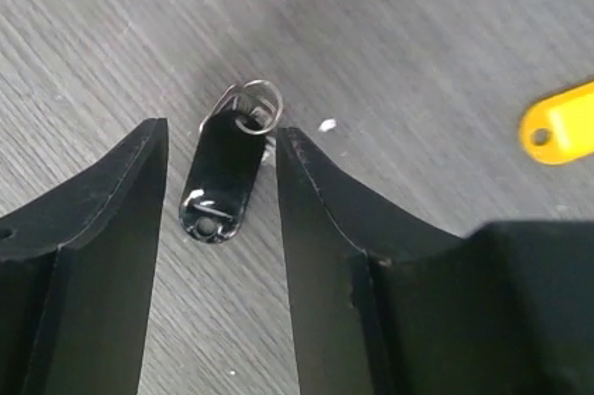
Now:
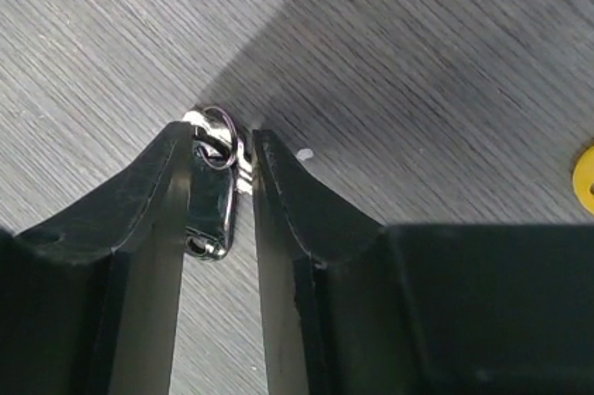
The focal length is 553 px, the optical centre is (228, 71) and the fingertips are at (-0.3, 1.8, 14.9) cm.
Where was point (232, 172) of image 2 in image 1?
[261, 144]
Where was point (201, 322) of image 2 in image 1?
[183, 325]
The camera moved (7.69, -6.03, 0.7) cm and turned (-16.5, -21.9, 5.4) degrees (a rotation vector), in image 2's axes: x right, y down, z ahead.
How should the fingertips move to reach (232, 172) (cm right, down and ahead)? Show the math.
Match in image 1: (261, 144)
Lens distortion: small
Without the rotation = (261, 144) rotated by (16.5, 21.9, -5.4) degrees = (491, -34)
Disparity in x = 491 - 232 = 259 px
Pixels from centre = 491 - 228 = 263 px
Depth = (focal length · move right - pixels from centre · move ahead) / disparity = (553 · 7.69 - 263 · 0.7) / 259 = (4252.57 - 184.1) / 259 = 4068.47 / 259 = 15.7 cm
Right of the camera = (x - centre x) · depth / focal length = (232 - 228) · 15.7 / 553 = 0.1 cm
Down from the camera = (y - centre y) · depth / focal length = (172 - 71) · 15.7 / 553 = 2.9 cm
Offset = (right, down, depth) - fingertips = (0.1, 2.9, 15.7) - (-0.3, 1.8, 14.9) = (0.4, 1.1, 0.8) cm
Between the fingers? maybe
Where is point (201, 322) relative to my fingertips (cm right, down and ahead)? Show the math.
Match in image 1: (183, 325)
Lens distortion: small
Without the rotation = (183, 325) rotated by (16.5, 21.9, -5.4) degrees = (412, 149)
Disparity in x = 412 - 201 = 211 px
Pixels from centre = 412 - 228 = 184 px
Depth = (focal length · move right - pixels from centre · move ahead) / disparity = (553 · 7.69 - 184 · 0.7) / 211 = (4252.57 - 128.8) / 211 = 4123.77 / 211 = 19.5 cm
Right of the camera = (x - centre x) · depth / focal length = (201 - 228) · 19.5 / 553 = -1.0 cm
Down from the camera = (y - centre y) · depth / focal length = (322 - 71) · 19.5 / 553 = 8.9 cm
Offset = (right, down, depth) - fingertips = (-1.0, 8.9, 19.5) - (-0.3, 1.8, 14.9) = (-0.7, 7.1, 4.6) cm
Between the fingers? no
